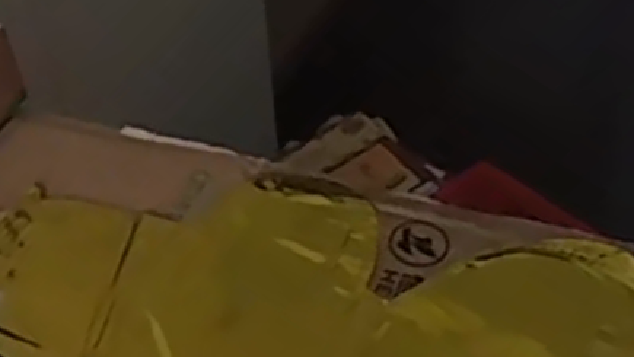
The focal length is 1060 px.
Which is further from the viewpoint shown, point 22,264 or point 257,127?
point 257,127

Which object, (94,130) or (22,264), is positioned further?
(94,130)

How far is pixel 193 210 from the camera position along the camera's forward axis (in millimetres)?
730

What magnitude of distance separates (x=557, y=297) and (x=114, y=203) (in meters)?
0.30

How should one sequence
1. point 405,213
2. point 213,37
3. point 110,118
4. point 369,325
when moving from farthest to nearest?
point 213,37
point 110,118
point 405,213
point 369,325

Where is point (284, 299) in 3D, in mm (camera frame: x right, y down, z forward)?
(-21, 76, 672)

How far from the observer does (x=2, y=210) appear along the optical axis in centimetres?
72.7

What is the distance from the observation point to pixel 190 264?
2.243 ft

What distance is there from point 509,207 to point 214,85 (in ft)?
1.69

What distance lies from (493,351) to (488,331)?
0.52 inches

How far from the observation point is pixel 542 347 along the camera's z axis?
64.4cm

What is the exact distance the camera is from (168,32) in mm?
1451

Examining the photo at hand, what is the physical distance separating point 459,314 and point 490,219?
0.09 meters

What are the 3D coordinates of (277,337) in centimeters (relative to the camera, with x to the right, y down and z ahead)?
(-2.5, 9.8, 65.6)

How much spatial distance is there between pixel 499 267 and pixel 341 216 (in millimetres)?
110

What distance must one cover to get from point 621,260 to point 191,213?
282mm

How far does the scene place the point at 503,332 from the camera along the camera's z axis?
648mm

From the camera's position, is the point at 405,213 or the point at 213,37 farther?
the point at 213,37

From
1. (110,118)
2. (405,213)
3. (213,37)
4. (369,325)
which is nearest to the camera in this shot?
(369,325)

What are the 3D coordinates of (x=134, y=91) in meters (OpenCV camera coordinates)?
(-0.235, -0.112, 1.344)

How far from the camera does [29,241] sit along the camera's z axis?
2.330ft

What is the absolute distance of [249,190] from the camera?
73.8cm

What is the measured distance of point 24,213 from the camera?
2.391 ft
